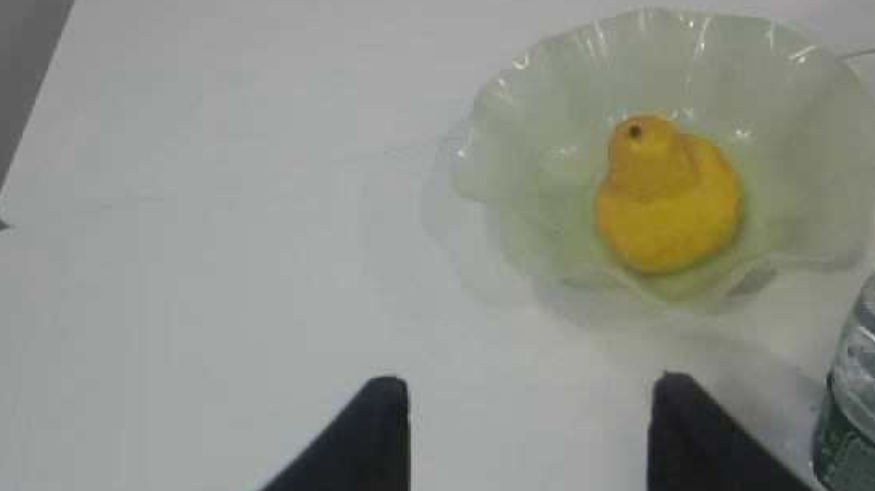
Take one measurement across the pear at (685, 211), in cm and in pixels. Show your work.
Real span ≈ 7.0 cm
Edges: (606, 174), (732, 234)
Apparent span = √((732 - 606)² + (234 - 174)²) = 140 px
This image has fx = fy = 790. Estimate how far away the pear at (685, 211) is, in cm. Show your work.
Distance = focal length · real span / apparent span = 790 · 7.0 / 140 = 39.5 cm
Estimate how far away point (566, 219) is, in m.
0.449
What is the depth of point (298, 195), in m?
0.496
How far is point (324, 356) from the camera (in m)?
0.412
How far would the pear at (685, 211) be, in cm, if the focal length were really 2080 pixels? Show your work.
Distance = focal length · real span / apparent span = 2080 · 7.0 / 140 = 104.0 cm
